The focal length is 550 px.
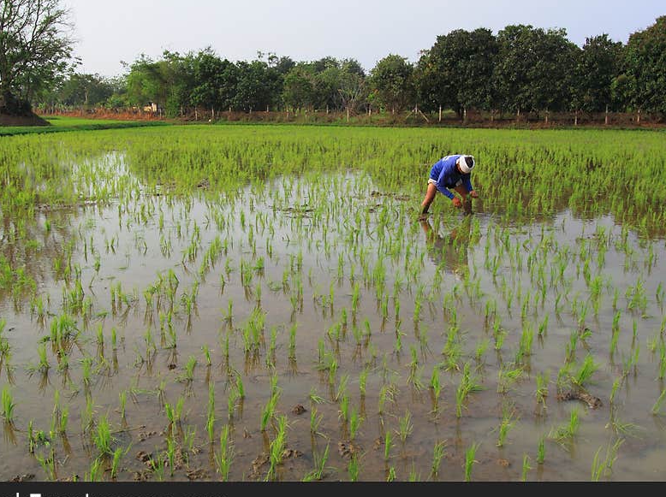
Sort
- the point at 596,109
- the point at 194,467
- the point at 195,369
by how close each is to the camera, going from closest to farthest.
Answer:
the point at 194,467, the point at 195,369, the point at 596,109

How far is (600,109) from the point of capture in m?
26.6

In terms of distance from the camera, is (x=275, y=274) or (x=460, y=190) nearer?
(x=275, y=274)

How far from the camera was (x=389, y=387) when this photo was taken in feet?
8.63

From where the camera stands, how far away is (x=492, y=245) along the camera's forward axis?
17.0 ft

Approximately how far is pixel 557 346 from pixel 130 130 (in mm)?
21928

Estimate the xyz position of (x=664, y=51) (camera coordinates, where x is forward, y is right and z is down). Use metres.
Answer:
(23.31, 13.91, -8.25)

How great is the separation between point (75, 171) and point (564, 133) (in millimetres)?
18001

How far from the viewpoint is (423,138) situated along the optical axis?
17.8m

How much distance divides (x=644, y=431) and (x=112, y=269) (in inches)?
150

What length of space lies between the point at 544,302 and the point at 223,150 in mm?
11007

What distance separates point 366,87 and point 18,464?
38.3 meters

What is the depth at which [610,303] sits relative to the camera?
3.71 meters

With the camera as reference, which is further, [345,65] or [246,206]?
[345,65]

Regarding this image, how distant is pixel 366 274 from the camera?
14.0ft

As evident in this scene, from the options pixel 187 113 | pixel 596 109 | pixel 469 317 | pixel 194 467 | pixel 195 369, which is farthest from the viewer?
pixel 187 113

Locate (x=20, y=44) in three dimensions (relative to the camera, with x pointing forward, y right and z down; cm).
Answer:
(2650, -1493, -974)

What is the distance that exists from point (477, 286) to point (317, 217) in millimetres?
2678

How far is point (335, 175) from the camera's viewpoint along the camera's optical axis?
942cm

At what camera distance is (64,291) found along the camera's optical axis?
384 cm

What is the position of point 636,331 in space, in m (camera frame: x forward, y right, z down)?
(3.23, 1.78, 0.49)

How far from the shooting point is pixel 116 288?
3.78m

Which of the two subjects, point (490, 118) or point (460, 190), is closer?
point (460, 190)
